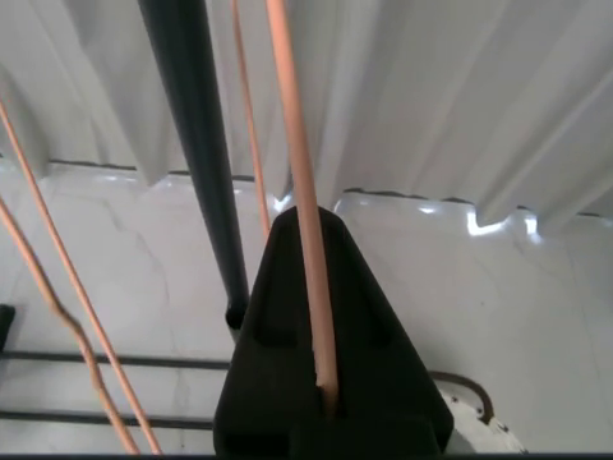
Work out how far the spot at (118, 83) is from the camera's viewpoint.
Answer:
about 980 mm
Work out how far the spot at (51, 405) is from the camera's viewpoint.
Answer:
about 983 mm
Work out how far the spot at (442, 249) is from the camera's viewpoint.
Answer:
about 1281 mm
